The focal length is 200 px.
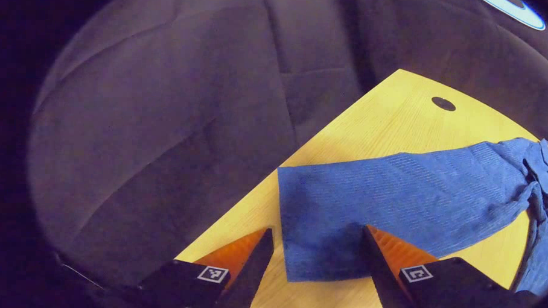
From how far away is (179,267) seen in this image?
3.21 inches

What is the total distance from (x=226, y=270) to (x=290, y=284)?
9.3 cm

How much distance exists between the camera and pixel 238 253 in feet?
0.362

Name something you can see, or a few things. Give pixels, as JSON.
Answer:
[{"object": "outstretched sleeve", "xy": [406, 202]}]

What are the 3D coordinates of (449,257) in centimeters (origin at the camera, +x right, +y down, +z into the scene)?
(16.5, 11.6, 10.2)

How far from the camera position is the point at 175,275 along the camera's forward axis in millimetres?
73

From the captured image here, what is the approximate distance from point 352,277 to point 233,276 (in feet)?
0.365

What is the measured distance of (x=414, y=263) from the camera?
0.228 ft

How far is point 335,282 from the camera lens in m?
0.128

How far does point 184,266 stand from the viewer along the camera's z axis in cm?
8.3

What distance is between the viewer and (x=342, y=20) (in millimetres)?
383

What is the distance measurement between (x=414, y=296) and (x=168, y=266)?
4.96 inches

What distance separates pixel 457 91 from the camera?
293 mm

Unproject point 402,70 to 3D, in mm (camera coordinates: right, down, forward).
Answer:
(328, -268, 387)
